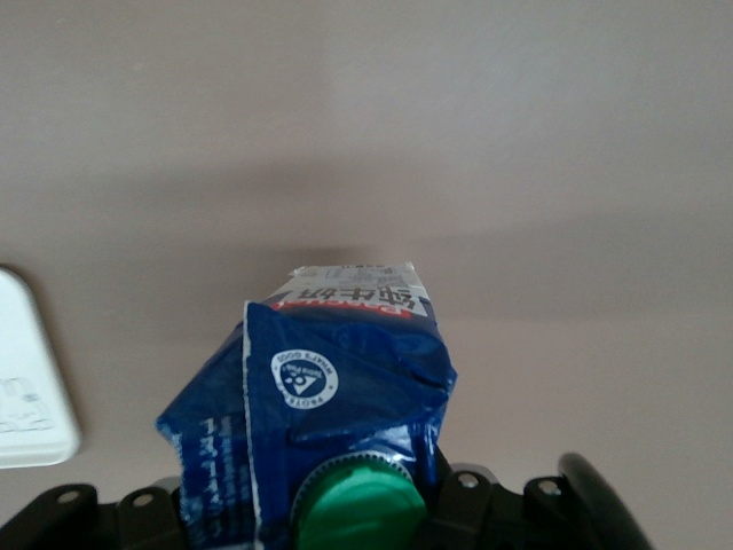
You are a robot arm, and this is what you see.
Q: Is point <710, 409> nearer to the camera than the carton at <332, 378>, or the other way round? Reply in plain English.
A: Going with the carton at <332, 378>.
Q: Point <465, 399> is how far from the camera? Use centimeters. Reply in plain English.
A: I'd estimate 43.4 centimetres.
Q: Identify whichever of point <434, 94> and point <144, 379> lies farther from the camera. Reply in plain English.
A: I think point <144, 379>.
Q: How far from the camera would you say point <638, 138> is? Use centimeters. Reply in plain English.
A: 35.5 centimetres.
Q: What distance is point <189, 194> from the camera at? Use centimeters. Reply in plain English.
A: I'd say 38.0 centimetres.
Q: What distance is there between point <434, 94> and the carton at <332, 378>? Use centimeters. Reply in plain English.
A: Approximately 29.8 centimetres.
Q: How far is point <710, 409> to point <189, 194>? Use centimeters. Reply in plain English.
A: Somewhere around 53.1 centimetres.
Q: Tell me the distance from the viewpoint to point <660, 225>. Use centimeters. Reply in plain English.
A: It's about 37.6 centimetres away.
